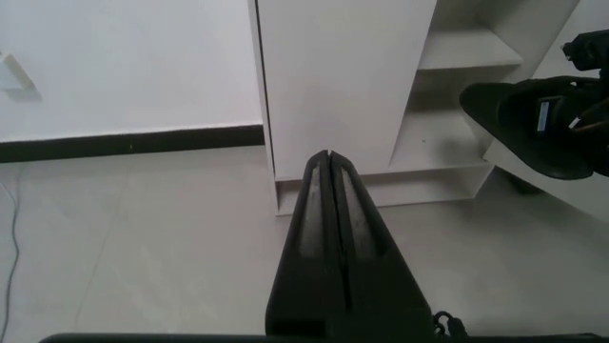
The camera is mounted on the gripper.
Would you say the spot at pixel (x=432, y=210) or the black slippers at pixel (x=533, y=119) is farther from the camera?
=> the spot at pixel (x=432, y=210)
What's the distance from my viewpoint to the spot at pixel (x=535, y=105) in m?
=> roughly 0.391 meters
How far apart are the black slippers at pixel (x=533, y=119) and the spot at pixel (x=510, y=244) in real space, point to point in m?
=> roughly 0.499 meters
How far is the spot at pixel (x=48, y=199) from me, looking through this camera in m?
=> roughly 0.818 meters
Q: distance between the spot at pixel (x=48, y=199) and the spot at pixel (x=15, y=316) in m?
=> roughly 0.302 meters
